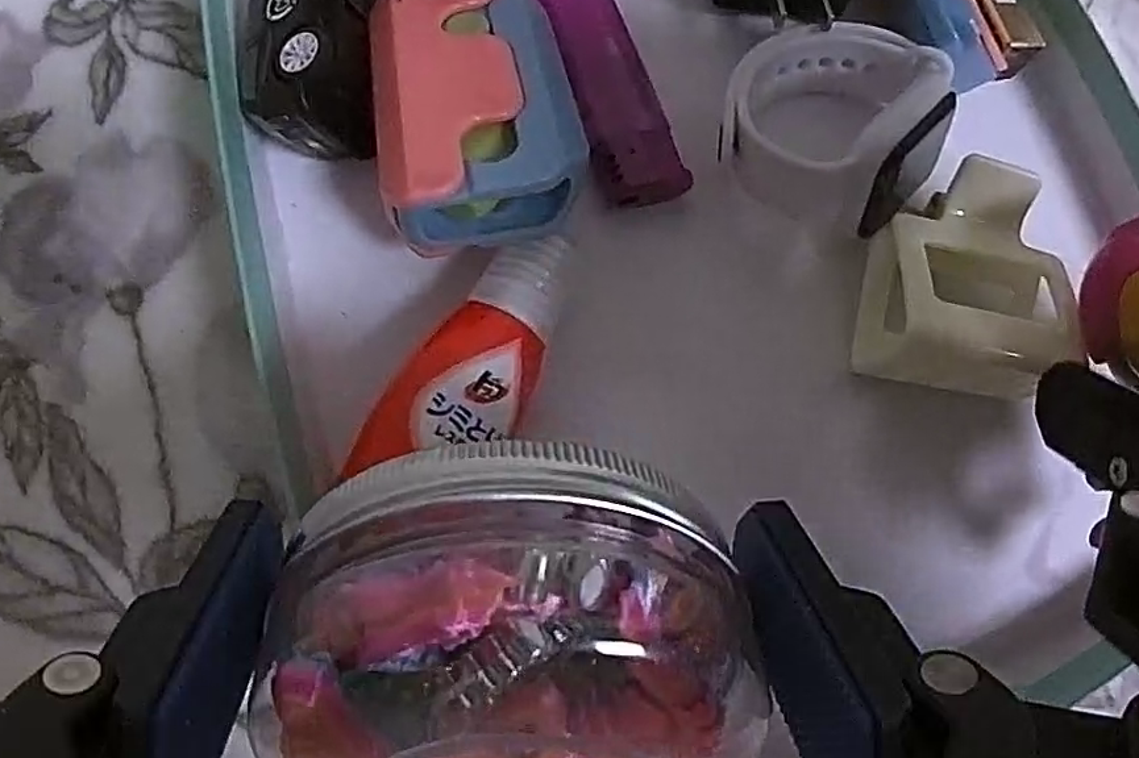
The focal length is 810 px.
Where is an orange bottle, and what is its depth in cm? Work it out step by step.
Position in the image: (453, 390)
Edges: (426, 338), (523, 414)
Apparent span = sqrt((523 - 426)^2 + (414 - 338)^2) = 123 px
Physical span ≈ 2.4 cm
Depth = focal length * physical span / apparent span = 810 * 2.4 / 123 = 15.8 cm
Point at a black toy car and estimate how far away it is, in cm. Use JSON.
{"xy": [302, 34], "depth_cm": 16.2}
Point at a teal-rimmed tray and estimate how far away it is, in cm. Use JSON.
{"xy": [229, 34], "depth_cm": 18.3}
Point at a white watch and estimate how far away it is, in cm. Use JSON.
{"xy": [835, 100], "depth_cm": 19.3}
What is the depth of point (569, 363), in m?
0.17
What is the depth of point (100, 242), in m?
0.19
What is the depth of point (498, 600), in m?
0.09
